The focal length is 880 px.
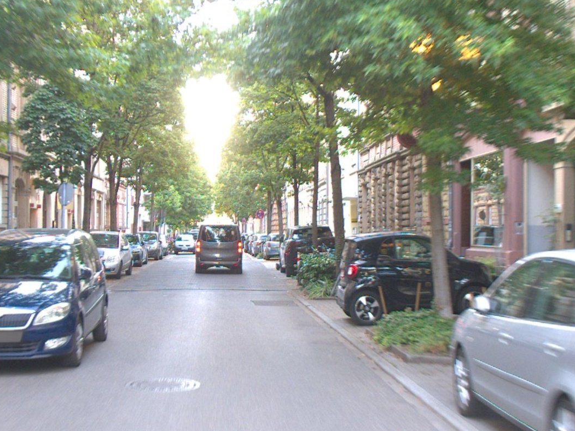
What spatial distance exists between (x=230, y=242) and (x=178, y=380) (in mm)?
24453

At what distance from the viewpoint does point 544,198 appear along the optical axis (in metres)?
21.2

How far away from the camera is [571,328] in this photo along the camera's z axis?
18.9ft

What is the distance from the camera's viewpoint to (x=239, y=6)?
951 cm

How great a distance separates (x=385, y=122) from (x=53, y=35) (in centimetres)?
540

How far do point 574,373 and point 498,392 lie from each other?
4.98ft

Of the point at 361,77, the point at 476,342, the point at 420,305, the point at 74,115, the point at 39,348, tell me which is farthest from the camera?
the point at 74,115

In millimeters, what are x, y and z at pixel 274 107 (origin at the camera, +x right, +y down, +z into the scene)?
(-574, -4418, 38099)

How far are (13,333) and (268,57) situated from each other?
5.49 metres

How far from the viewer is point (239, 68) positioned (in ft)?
40.6

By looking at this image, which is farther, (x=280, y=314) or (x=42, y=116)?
(x=42, y=116)

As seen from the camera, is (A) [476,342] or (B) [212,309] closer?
(A) [476,342]

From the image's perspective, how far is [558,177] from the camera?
58.9ft

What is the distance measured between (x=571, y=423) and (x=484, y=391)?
6.21ft

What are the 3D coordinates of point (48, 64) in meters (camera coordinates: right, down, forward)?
(-3.06, -1.84, 11.21)

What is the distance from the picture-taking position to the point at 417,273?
15455 mm

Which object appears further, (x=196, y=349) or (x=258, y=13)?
(x=196, y=349)

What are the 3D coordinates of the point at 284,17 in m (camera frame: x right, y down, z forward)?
(-0.04, -2.05, 9.63)

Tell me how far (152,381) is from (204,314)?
26.3ft

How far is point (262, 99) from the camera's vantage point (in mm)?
31626

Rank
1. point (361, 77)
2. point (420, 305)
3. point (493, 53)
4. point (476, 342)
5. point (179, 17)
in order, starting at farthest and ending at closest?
point (420, 305), point (179, 17), point (361, 77), point (493, 53), point (476, 342)

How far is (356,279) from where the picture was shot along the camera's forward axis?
50.8 feet

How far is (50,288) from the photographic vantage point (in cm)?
1043
